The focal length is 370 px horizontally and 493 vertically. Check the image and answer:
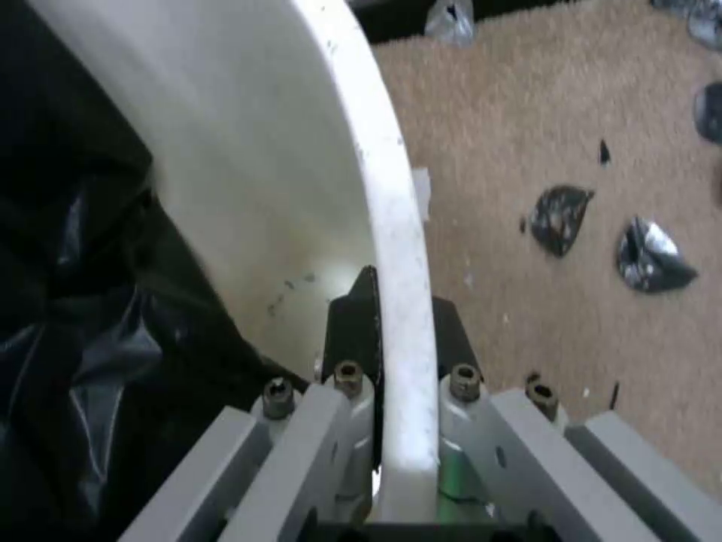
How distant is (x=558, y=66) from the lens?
0.429 meters

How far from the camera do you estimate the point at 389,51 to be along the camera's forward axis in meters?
0.484

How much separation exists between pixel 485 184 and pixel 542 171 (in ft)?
0.207

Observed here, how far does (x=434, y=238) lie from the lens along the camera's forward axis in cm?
41.6

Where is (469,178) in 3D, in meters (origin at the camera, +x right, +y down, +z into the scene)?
(0.125, -0.081, 0.422)

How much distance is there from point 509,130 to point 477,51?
0.094 metres

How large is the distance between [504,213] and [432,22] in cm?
21.0

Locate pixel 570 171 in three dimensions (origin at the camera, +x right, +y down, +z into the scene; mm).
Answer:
(232, -84, 404)

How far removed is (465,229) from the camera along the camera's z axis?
1.357 ft

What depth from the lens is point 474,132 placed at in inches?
16.99

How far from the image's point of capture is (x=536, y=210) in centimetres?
40.4

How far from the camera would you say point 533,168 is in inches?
16.16

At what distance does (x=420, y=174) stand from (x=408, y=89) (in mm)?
95

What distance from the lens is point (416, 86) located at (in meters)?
0.464

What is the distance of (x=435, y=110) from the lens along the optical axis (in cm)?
45.0

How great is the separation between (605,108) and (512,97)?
100mm

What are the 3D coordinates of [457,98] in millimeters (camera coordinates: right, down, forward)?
(117, -159, 446)

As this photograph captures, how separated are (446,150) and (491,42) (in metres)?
0.124
